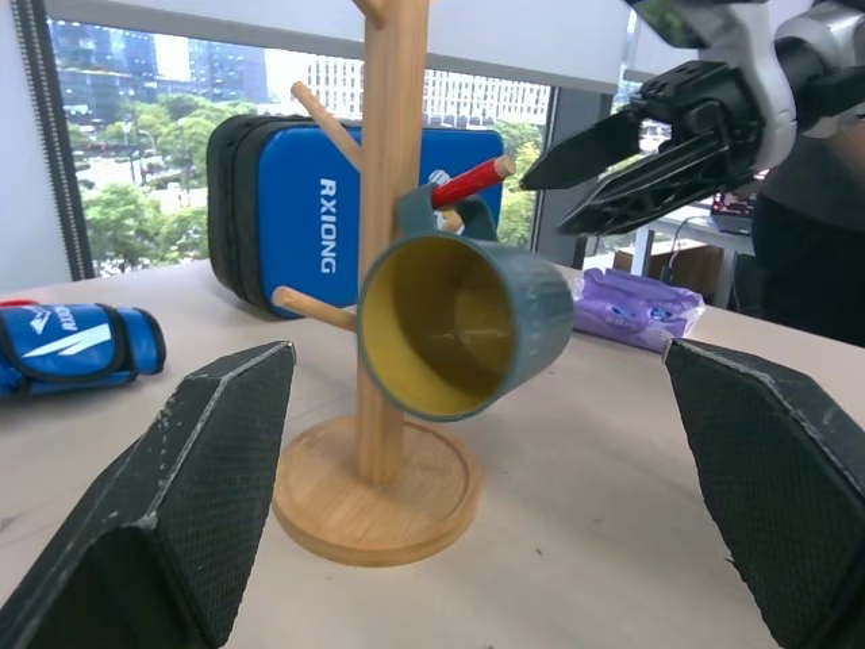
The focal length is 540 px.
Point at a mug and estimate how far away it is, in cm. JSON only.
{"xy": [464, 317], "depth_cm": 29.1}
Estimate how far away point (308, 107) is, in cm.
25.6
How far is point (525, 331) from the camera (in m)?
0.219
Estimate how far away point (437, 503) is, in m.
0.294
